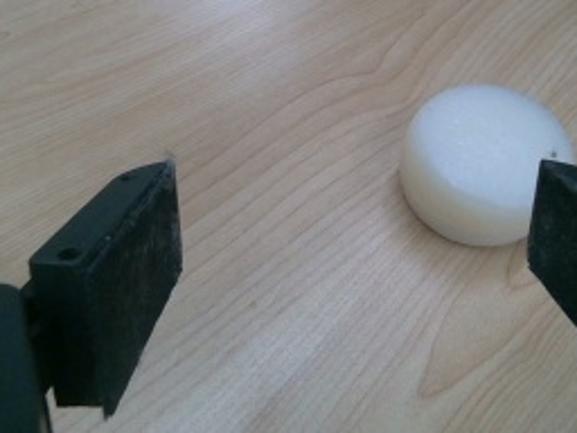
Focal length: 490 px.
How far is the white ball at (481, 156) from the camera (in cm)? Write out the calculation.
Real size ≈ 6.6 cm
Edges: (435, 231), (520, 95)
Size in pixels = √((520 − 435)² + (231 − 95)²) = 160 px
Depth = focal length × real size ÷ size in pixels = 490 × 6.6 ÷ 160 = 20.2 cm
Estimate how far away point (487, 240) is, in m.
0.188
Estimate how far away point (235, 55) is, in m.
0.268
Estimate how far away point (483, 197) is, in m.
0.177
